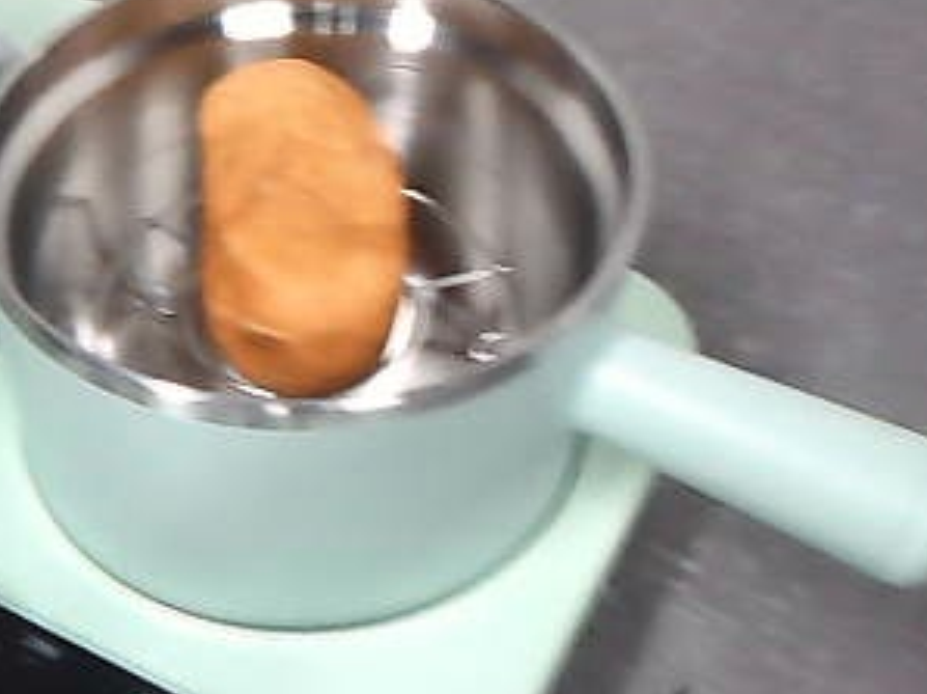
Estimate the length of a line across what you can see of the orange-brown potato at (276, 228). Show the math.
Real span: about 4.8 cm
Endpoints: (199, 230), (408, 226)
Apparent span = sqrt((408 - 199)^2 + (230 - 226)^2) = 209 px
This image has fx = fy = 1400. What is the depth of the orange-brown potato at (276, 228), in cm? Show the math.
Depth = focal length * real span / apparent span = 1400 * 4.8 / 209 = 32.2 cm
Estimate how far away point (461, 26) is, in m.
0.353
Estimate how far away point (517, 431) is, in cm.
30.5
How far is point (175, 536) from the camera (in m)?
0.321
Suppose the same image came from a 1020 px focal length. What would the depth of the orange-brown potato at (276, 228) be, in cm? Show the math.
Depth = focal length * real span / apparent span = 1020 * 4.8 / 209 = 23.4 cm
